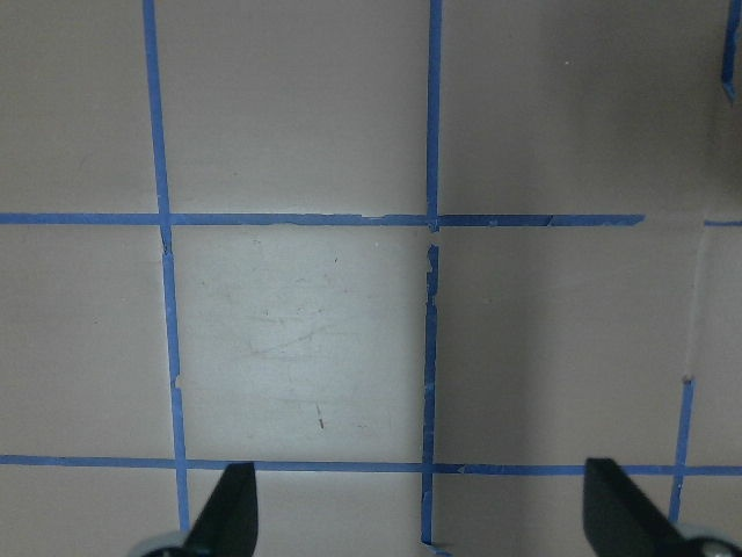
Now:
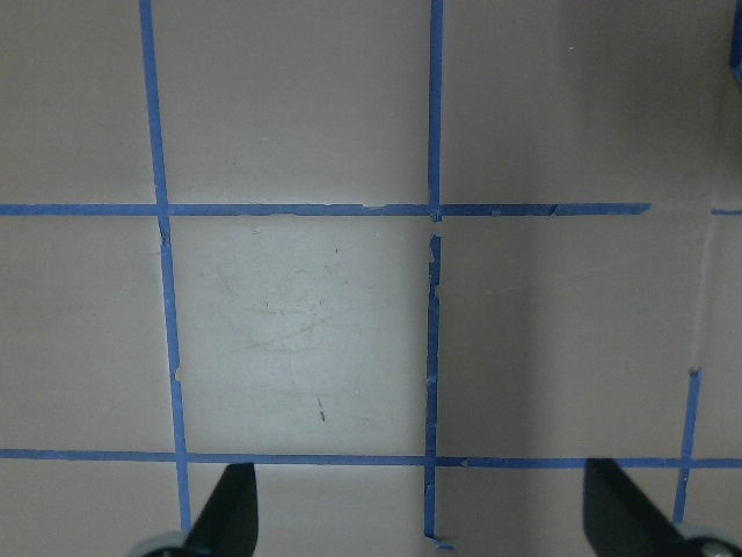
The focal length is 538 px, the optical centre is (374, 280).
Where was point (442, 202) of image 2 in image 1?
[440, 212]
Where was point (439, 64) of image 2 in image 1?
[438, 77]
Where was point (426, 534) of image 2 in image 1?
[423, 541]
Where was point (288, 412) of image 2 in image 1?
[287, 419]
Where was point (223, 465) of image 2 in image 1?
[223, 468]
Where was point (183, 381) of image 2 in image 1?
[184, 388]
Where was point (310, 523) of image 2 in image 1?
[308, 530]
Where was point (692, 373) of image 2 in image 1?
[686, 381]
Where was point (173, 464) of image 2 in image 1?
[172, 471]
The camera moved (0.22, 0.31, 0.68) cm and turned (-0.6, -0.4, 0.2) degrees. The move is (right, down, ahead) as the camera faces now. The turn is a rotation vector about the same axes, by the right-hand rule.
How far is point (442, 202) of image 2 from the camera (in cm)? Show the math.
Match in image 1: (440, 212)
Lens distortion: small
With the camera's turn undone = (440, 212) rotated by (0.6, 0.4, -0.2) degrees = (444, 206)
Parallax in y = 206 - 202 = 4 px, too small to triangulate
Depth ≈ 46.8 cm
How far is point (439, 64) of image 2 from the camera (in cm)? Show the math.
Match in image 1: (438, 77)
Lens distortion: small
With the camera's turn undone = (438, 77) rotated by (0.6, 0.4, -0.2) degrees = (441, 70)
Parallax in y = 70 - 64 = 6 px, too small to triangulate
Depth ≈ 44.6 cm
